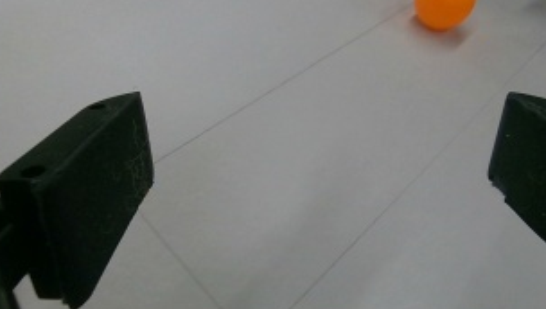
> The surface at <516, 157> vs the surface at <347, 9>, which is nearer the lens? Reply in plain English.
Going with the surface at <516, 157>.
> Compute the norm of the vector from the surface at <501, 141> to the surface at <182, 151>. Reply in plain English.
It comes to 6 inches.
> Is the distance from the camera to the surface at <182, 151> smaller than the distance from the camera to the surface at <78, 173>? Reply YES or NO.
NO
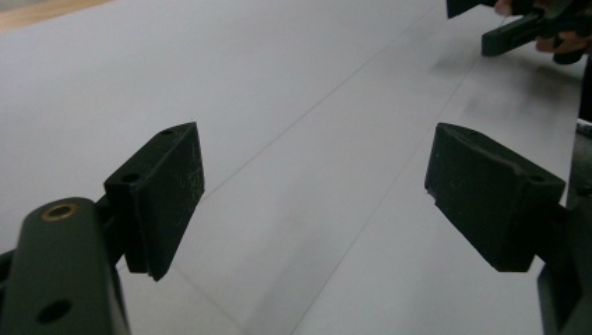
> The surface at <468, 134> vs the surface at <386, 48>, which is nearer the lens? Reply in plain English.
Going with the surface at <468, 134>.
> Compute the norm of the vector from the surface at <468, 134> to the surface at <546, 66>. Reply in plain English.
It comes to 15 inches.
> Is the distance from the camera to the surface at <446, 57> smaller than the distance from the camera to the surface at <418, 282>? Reply YES or NO.
NO
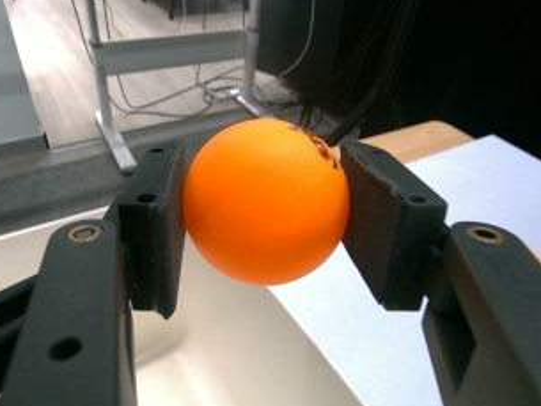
> The surface at <502, 71> vs the surface at <210, 321>, which is nearer the lens? Reply in plain English.
Going with the surface at <210, 321>.
> Compute the norm of the vector from the surface at <525, 87> to the surface at <479, 27>. Reply in plain English.
It comes to 11 inches.
> Is the distance from the camera to the surface at <73, 192> smaller than the distance from the camera to the surface at <518, 222>? Reply YES or NO.
NO
